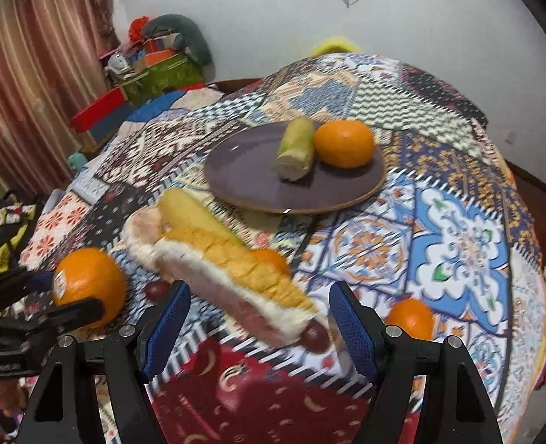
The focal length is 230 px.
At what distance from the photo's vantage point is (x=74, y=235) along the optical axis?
21.0cm

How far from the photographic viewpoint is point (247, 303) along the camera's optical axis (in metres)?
0.110

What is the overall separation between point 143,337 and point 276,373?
0.084 metres

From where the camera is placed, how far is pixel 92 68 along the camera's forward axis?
1.009 metres

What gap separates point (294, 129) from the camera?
0.234 m

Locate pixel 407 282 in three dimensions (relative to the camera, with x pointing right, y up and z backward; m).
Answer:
(0.097, -0.042, -0.141)

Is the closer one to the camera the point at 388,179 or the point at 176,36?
the point at 388,179

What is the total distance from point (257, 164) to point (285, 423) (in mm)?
236

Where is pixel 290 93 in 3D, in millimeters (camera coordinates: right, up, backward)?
(38, 254, -409)

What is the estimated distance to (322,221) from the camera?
7.43 inches

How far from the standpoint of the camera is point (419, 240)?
16.1 cm

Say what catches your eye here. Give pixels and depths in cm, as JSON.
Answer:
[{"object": "purple plate", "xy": [251, 174], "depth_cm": 23.7}, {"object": "orange", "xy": [342, 147], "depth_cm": 20.2}, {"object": "small mandarin", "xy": [410, 316], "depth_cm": 10.7}, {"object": "pomelo wedge", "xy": [227, 278], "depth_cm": 11.0}]

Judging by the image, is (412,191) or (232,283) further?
(412,191)

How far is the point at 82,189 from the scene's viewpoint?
312 millimetres

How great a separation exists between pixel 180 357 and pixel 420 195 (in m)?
0.240

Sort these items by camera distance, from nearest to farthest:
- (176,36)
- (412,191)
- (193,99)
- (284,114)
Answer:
(412,191)
(284,114)
(193,99)
(176,36)

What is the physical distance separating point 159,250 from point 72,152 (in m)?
1.830

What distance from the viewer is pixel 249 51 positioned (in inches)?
47.88
